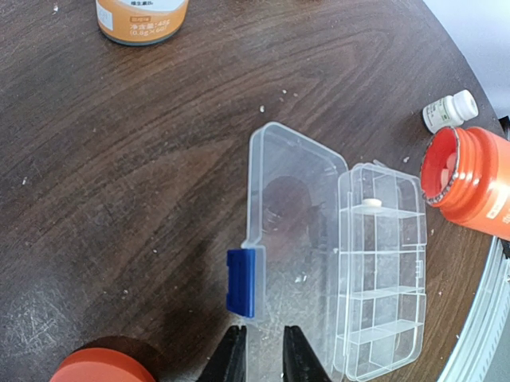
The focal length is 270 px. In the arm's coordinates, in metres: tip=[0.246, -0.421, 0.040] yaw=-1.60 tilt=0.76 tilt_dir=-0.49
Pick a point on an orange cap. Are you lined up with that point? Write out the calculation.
Orange cap: at (98, 365)
Going straight down, the gripper lands at: (240, 322)
Gap right in the image ≈ -0.064 m
Gap up in the image ≈ -0.016 m
Image right, in the arm's axes = (cos(yaw), sin(yaw)) = (cos(-1.60), sin(-1.60)) = (-0.029, -1.000)
Image up, in the arm's axes = (-sin(yaw), cos(yaw)) = (1.000, -0.029)
Move = gap right × image right + gap up × image up = -0.064 × (-0.029, -1.000) + (-0.016) × (1.000, -0.029) = (-0.014, 0.064) m
Goal = tip + move = (0.246, -0.421) + (-0.014, 0.064) = (0.232, -0.357) m
Length of the move = √((-0.014)² + 0.064²) = 0.066 m
Lined up (within 0.02 m)? 0.066 ≥ 0.02, so no
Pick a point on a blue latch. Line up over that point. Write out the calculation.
Blue latch: at (240, 259)
Going straight down, the gripper lands at: (240, 322)
Gap right in the image ≈ -0.011 m
Gap up in the image ≈ 0.031 m
Image right, in the arm's axes = (cos(yaw), sin(yaw)) = (cos(-1.60), sin(-1.60)) = (-0.029, -1.000)
Image up, in the arm's axes = (-sin(yaw), cos(yaw)) = (1.000, -0.029)
Move = gap right × image right + gap up × image up = -0.011 × (-0.029, -1.000) + 0.031 × (1.000, -0.029) = (0.031, 0.010) m
Goal = tip + move = (0.246, -0.421) + (0.031, 0.010) = (0.277, -0.411) m
Length of the move = √(0.031² + 0.010²) = 0.033 m
Lined up before moving (within 0.02 m)? 0.033 ≥ 0.02, so no
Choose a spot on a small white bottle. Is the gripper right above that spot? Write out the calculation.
Small white bottle: at (457, 109)
Going straight down, the gripper lands at: (240, 322)
Gap right in the image ≈ 0.176 m
Gap up in the image ≈ 0.149 m
Image right, in the arm's axes = (cos(yaw), sin(yaw)) = (cos(-1.60), sin(-1.60)) = (-0.029, -1.000)
Image up, in the arm's axes = (-sin(yaw), cos(yaw)) = (1.000, -0.029)
Move = gap right × image right + gap up × image up = 0.176 × (-0.029, -1.000) + 0.149 × (1.000, -0.029) = (0.144, -0.180) m
Goal = tip + move = (0.246, -0.421) + (0.144, -0.180) = (0.390, -0.601) m
Length of the move = √(0.144² + (-0.180)²) = 0.231 m
Lined up (within 0.02 m)? 0.231 ≥ 0.02, so no
